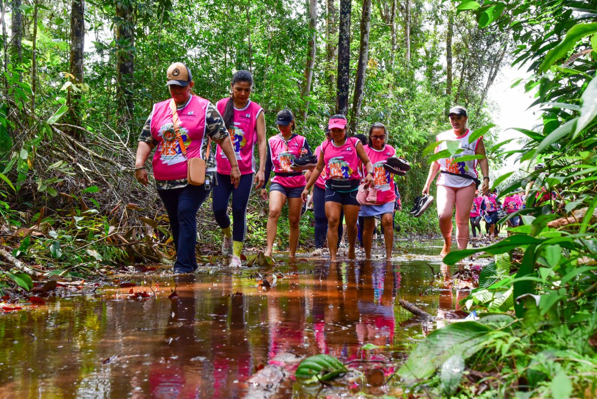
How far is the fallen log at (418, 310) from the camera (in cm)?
323.4
